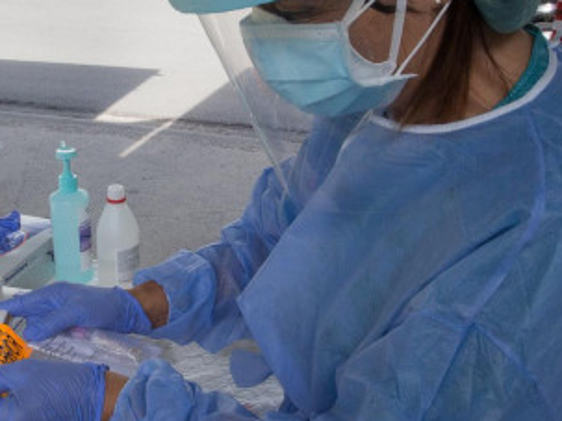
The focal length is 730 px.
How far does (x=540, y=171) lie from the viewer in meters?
0.95

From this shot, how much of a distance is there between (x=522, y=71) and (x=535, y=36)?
13cm

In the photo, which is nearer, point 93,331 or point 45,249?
point 93,331

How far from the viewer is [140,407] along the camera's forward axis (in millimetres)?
1001

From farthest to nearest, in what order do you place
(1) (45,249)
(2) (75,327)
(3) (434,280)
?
1. (1) (45,249)
2. (2) (75,327)
3. (3) (434,280)

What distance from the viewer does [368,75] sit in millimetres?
1046

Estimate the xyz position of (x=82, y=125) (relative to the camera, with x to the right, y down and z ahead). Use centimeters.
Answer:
(-156, -67, 552)

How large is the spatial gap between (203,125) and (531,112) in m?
4.76

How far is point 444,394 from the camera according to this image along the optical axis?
849mm

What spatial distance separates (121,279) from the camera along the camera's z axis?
5.72 feet

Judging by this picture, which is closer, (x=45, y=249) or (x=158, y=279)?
(x=158, y=279)

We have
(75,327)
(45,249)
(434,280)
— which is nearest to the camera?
(434,280)

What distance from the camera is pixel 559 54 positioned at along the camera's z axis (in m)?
1.16

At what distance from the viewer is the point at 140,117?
5.76 metres

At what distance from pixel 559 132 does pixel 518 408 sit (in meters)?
0.35

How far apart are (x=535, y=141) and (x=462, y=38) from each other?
0.18 meters

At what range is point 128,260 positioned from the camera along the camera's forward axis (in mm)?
1743

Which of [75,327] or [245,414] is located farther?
[75,327]

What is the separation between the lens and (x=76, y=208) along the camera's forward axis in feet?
5.60

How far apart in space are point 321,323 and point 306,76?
36 cm

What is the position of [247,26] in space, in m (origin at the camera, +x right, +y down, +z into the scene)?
(-0.05, -0.28, 1.11)

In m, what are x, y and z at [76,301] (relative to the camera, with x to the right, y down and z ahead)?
(-0.39, 0.17, 1.36)

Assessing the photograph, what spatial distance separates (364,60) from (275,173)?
0.47 meters
